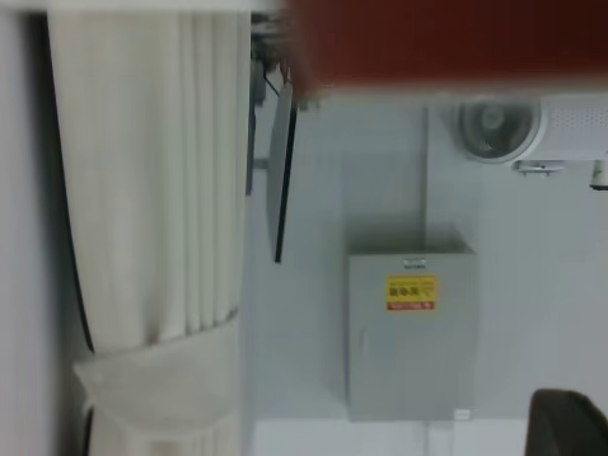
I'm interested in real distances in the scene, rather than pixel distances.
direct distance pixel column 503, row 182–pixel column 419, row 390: 1.0 m
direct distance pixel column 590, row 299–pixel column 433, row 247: 0.7 m
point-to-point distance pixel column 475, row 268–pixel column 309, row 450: 1.1 m
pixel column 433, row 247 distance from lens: 3.3 m
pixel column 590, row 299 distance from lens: 3.3 m
